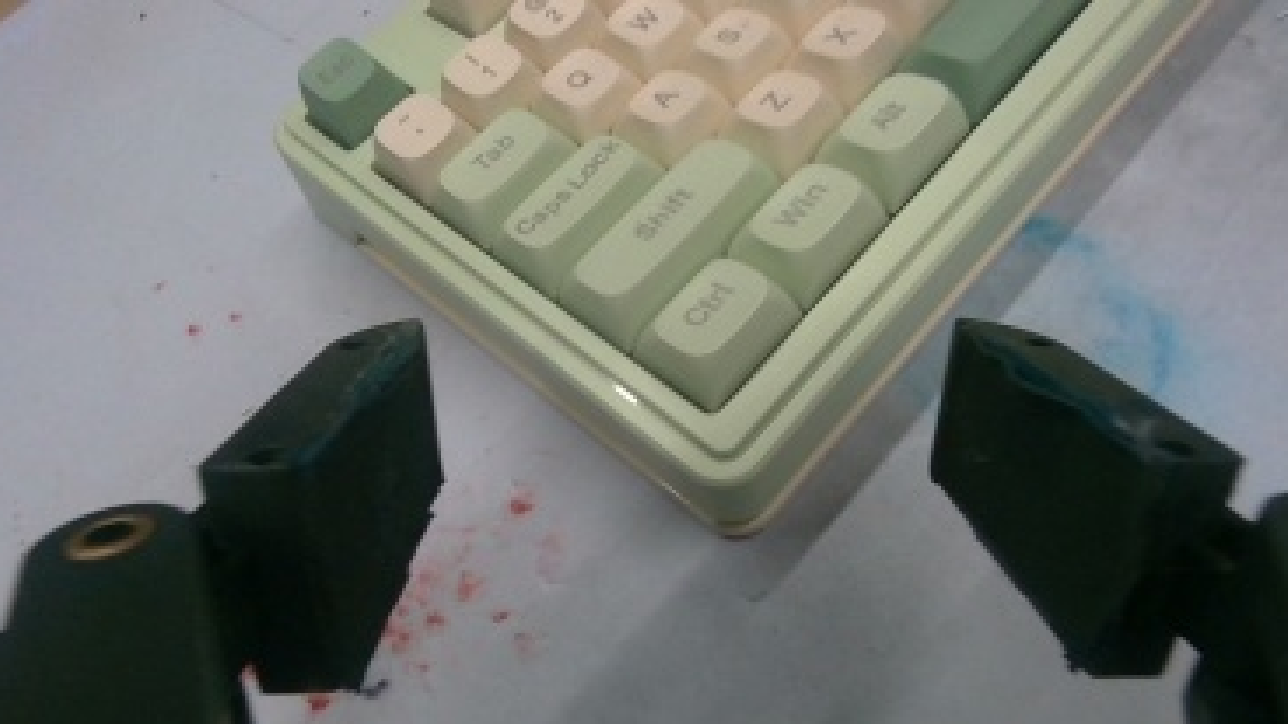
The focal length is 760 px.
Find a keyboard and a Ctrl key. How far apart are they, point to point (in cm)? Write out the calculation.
Keyboard: pixel (694, 190), depth ≈ 13.0 cm
Ctrl key: pixel (722, 323), depth ≈ 11.8 cm
Offset in the image plane ≈ 2.5 cm
Depth offset = 13.0 − 11.8 = 1.2 cm
Total distance = √(offset in the image plane² + depth offset²) = √(2.5² + 1.2²) = 2.8 cm
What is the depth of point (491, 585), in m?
0.139
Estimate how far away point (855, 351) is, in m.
0.121
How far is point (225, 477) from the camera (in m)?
0.071
